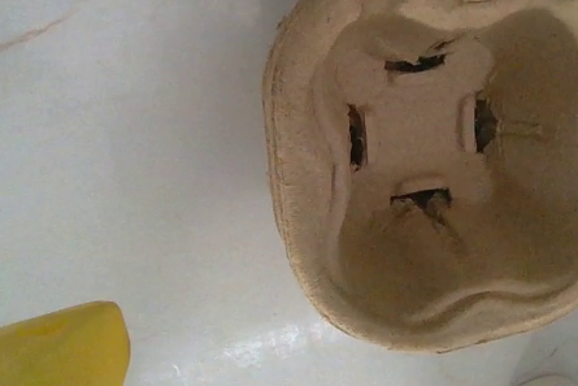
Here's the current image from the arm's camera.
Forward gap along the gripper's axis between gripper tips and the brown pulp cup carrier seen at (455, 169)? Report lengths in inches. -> 3.5 inches
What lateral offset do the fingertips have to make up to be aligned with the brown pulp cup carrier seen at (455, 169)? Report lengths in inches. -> 1.4 inches right
